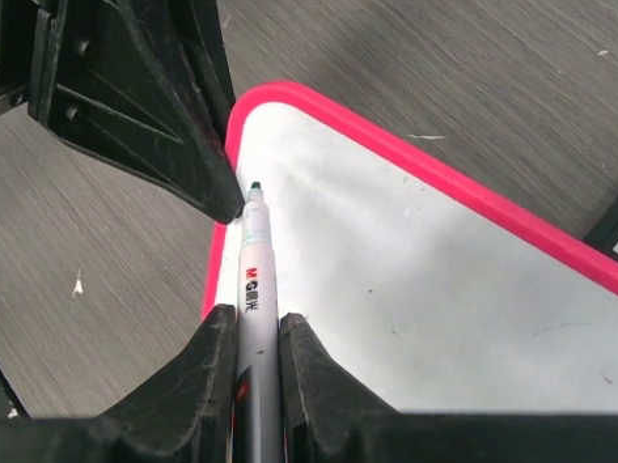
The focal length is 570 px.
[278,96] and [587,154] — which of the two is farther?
[587,154]

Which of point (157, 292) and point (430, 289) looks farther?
point (157, 292)

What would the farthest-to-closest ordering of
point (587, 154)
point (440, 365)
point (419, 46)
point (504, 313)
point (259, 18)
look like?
point (259, 18), point (419, 46), point (587, 154), point (440, 365), point (504, 313)

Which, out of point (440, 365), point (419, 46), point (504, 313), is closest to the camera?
point (504, 313)

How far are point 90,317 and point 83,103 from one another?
0.908 feet

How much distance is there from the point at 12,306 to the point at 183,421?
45.0 centimetres

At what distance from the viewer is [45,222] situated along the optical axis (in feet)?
1.526

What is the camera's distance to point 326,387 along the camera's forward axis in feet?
0.301

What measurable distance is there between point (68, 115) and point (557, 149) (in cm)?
30.7

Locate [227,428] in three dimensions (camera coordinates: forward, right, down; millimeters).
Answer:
(103, -15, 37)

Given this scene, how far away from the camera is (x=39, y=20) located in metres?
0.179

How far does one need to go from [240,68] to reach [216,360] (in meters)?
0.376

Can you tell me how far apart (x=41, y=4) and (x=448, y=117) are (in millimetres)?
292

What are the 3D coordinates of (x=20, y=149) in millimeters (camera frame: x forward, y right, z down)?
(484, -255, -72)

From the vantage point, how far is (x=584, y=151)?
37.9 centimetres

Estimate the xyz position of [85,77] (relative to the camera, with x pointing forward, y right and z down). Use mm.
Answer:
(201, -81, -55)

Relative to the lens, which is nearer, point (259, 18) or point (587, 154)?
point (587, 154)

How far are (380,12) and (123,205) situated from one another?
0.247 meters

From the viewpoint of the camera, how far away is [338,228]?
0.195 meters

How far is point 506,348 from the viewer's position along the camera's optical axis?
0.180 m

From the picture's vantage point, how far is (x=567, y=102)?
387 millimetres

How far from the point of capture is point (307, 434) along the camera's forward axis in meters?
0.069

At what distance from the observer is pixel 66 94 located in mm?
200
